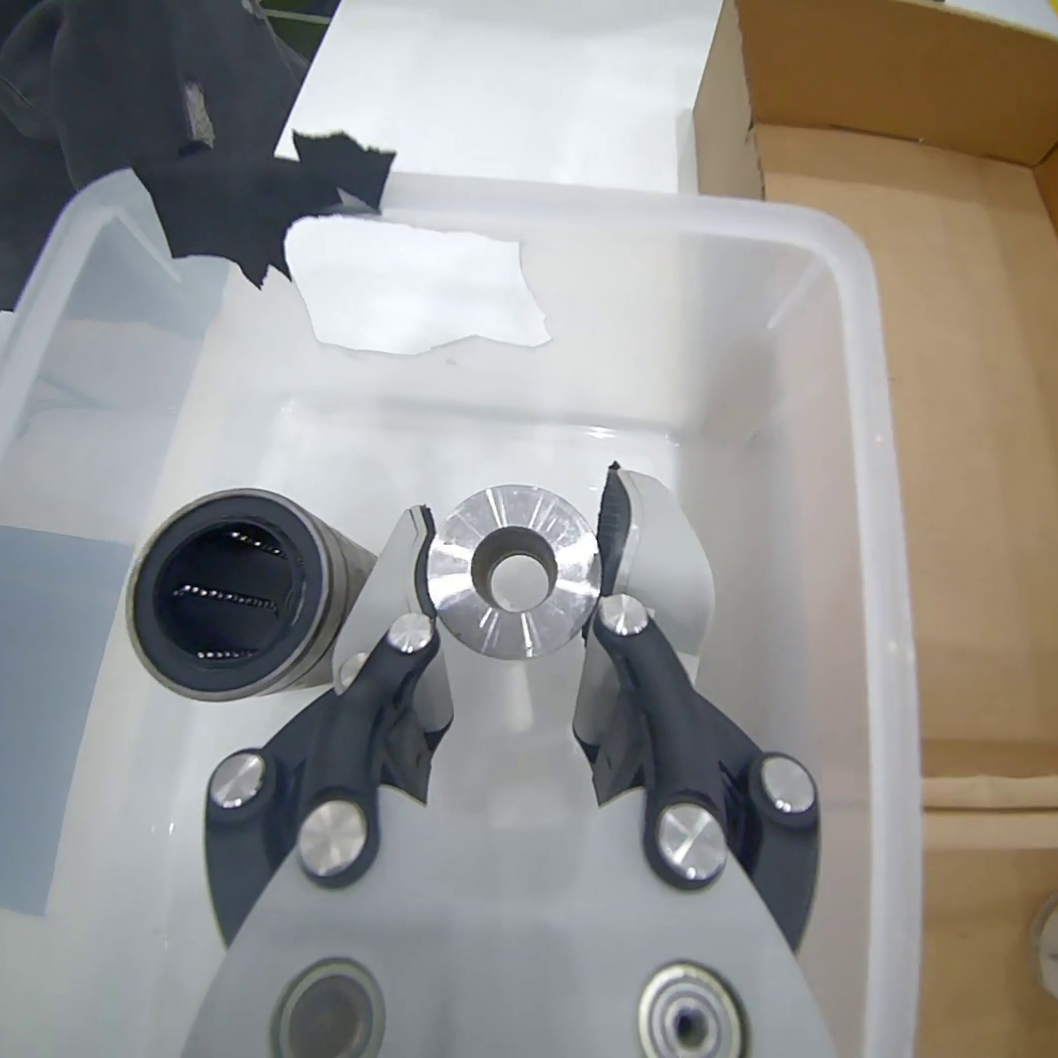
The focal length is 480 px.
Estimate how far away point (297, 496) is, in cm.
19.5
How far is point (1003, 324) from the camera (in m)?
0.212
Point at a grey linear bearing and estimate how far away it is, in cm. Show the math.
Pixel: (330, 573)
Edge pixels: (201, 700), (280, 495)
Span in pixels = √((280 - 201)² + (700 - 495)²) = 220 px
Actual span ≈ 5.1 cm
Depth = focal length · actual span / span in pixels = 480 · 5.1 / 220 = 11.1 cm
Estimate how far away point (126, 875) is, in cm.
15.5
